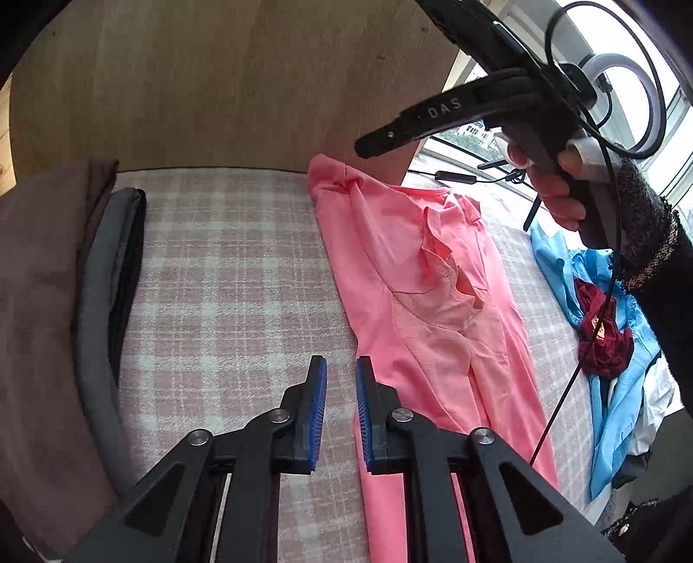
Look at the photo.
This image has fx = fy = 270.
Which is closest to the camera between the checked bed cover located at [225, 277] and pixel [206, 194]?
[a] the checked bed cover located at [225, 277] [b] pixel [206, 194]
a
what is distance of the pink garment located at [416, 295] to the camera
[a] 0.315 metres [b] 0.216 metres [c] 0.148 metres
b
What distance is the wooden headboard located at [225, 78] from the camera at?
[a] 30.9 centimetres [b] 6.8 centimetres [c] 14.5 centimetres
c
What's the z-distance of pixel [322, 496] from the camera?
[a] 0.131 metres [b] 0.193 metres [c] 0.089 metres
a
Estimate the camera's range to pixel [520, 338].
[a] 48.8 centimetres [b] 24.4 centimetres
b
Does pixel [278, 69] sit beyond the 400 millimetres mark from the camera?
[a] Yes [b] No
b
